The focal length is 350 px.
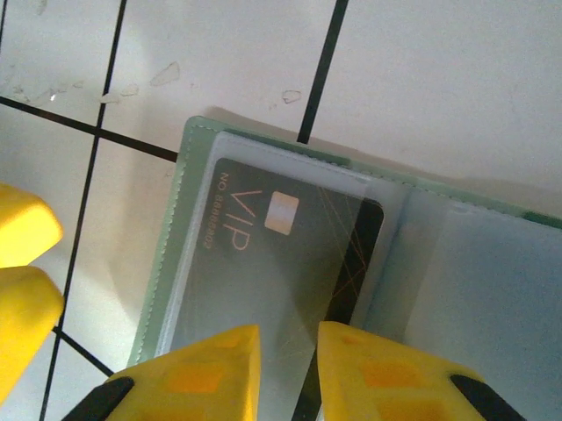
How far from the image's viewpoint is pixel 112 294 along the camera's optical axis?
15.0cm

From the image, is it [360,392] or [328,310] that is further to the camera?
[328,310]

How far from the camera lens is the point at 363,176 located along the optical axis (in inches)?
3.48

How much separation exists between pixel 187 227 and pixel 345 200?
55 mm

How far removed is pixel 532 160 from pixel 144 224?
0.130 m

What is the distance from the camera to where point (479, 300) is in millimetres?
76

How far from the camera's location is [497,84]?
3.31 inches

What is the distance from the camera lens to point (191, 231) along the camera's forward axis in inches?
4.51

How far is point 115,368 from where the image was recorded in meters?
0.149

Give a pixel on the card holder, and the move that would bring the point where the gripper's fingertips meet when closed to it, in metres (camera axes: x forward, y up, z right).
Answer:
(475, 290), offset (-0.017, 0.017, 0.041)

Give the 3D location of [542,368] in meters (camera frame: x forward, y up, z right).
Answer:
(0.071, -0.032, 0.054)

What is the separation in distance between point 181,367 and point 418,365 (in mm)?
47

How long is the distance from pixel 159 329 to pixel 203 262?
0.034m

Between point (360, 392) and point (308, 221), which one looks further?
point (308, 221)

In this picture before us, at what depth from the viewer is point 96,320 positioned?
15.6 centimetres

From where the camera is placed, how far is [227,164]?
0.353 feet

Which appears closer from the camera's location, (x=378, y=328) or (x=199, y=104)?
(x=378, y=328)

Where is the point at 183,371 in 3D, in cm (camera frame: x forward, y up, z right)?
(7.0, -3.2, -2.0)
